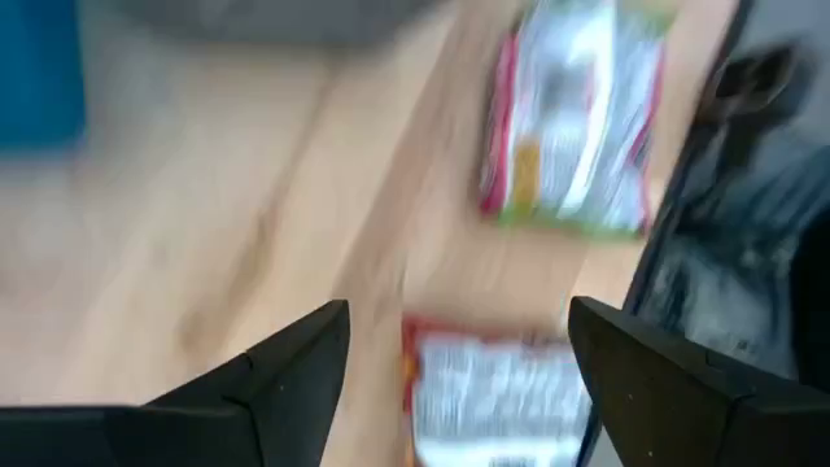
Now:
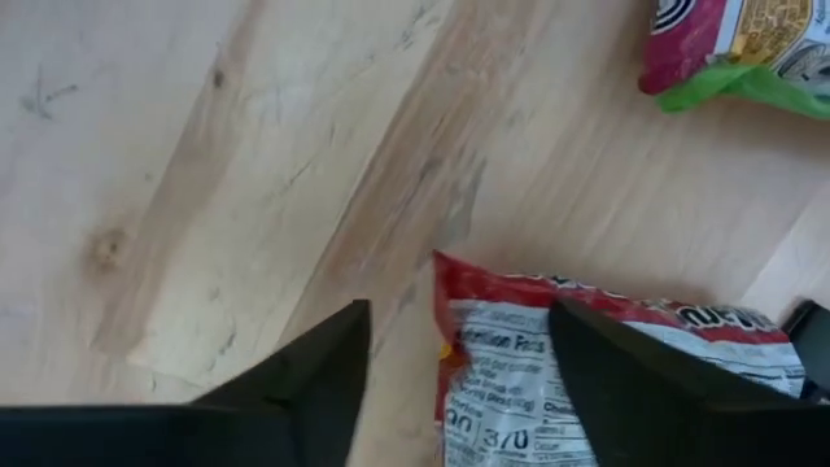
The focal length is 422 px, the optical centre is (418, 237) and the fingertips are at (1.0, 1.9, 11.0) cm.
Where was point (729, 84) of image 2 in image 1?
[518, 218]
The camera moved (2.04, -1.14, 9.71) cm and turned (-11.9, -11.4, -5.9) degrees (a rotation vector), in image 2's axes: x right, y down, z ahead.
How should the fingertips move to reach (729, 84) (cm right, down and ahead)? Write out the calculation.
Same point in image 1: (518, 218)
Lens distortion: small
Corrected for the turn = (518, 218) rotated by (11.9, 11.4, 5.9) degrees = (624, 139)
Shift in x = 624 - 729 = -105 px
Pixels from centre = 624 - 418 = 206 px
Depth = (focal length * move right - pixels from centre * move ahead) / shift = (422 * 2.04 - 206 * 9.71) / (-105) = (860.88 - 2000.26) / (-105) = -1139.38 / (-105) = 10.9 cm
Right of the camera ≈ 8.2 cm
Down from the camera ≈ -4.0 cm
Offset = (right, down, depth) - fingertips = (8.2, -4.0, 10.9) - (1.0, 1.9, 11.0) = (7.2, -5.9, -0.1) cm
Between the fingers? no
